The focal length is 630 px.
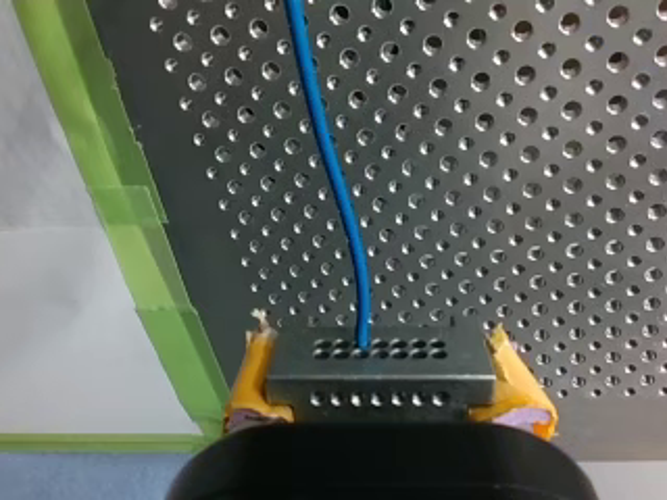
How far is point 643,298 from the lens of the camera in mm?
343

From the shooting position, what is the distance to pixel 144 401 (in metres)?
0.49

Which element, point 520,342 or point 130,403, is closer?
point 520,342

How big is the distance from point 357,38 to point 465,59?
5.1 centimetres

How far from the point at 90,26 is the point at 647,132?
0.27m

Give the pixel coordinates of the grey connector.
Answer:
(380, 365)

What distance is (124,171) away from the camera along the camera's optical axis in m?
0.37

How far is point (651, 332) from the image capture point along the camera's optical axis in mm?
357

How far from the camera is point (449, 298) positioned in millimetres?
373

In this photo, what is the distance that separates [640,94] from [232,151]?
0.20m

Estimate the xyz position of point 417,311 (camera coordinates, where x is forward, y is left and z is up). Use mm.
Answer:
(380, -52, -38)

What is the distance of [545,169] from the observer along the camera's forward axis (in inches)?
12.32

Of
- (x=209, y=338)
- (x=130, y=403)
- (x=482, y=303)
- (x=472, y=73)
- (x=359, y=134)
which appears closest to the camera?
(x=472, y=73)

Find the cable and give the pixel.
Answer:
[336,178]

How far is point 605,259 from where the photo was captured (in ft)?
1.09

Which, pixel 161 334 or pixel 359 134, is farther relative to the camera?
pixel 161 334

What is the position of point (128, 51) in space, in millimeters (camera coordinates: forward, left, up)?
(323, 102, 99)

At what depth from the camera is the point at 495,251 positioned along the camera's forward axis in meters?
0.35

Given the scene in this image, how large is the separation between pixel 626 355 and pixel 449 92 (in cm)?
19.6
